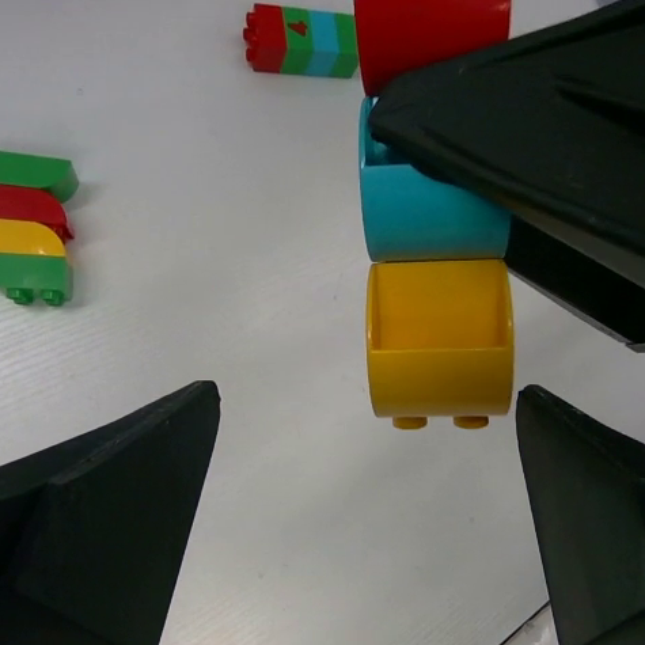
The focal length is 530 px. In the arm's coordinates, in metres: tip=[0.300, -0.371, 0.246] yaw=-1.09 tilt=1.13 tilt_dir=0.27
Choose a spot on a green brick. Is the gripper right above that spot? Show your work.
Green brick: pixel (299, 44)
Where the gripper would land: (363, 394)
Error right in the picture: about 0.018 m, ignoring height (the point only appears left of the landing spot because of the viewpoint)
Error up in the picture: about 0.256 m
Picture right, in the arm's axes = (cos(yaw), sin(yaw)) = (cos(-1.09), sin(-1.09)) = (0.462, -0.887)
Picture up, in the arm's axes = (-sin(yaw), cos(yaw)) = (0.887, 0.462)
Move = error right * picture right + error up * picture up = 0.018 * (0.462, -0.887) + 0.256 * (0.887, 0.462) = (0.235, 0.102) m
Goal = tip + move = (0.300, -0.371) + (0.235, 0.102) = (0.535, -0.269) m
Length of the move = sqrt(0.235^2 + 0.102^2) = 0.256 m
Lined up (within 0.02 m)? 0.256 >= 0.02, so no
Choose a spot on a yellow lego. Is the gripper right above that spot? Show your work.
Yellow lego: pixel (440, 338)
Where the gripper would land: (363, 394)
Error right in the picture: about 0.004 m
Error up in the picture: about 0.010 m
Picture right, in the arm's axes = (cos(yaw), sin(yaw)) = (cos(-1.09), sin(-1.09)) = (0.462, -0.887)
Picture up, in the arm's axes = (-sin(yaw), cos(yaw)) = (0.887, 0.462)
Move = error right * picture right + error up * picture up = 0.004 * (0.462, -0.887) + 0.010 * (0.887, 0.462) = (0.011, 0.001) m
Goal = tip + move = (0.300, -0.371) + (0.011, 0.001) = (0.311, -0.370) m
Length of the move = sqrt(0.011^2 + 0.001^2) = 0.011 m
Lined up (within 0.02 m)? 0.011 < 0.02, so yes
